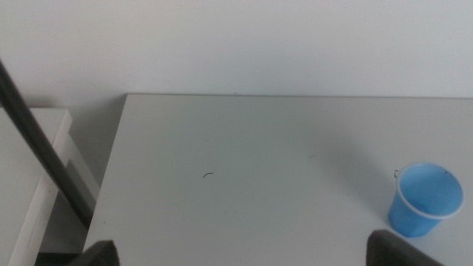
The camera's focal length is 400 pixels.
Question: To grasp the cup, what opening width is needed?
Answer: Roughly 9.1 cm.

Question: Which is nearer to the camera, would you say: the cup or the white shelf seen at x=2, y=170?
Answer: The cup.

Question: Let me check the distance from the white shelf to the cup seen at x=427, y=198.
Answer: Roughly 56.6 cm.

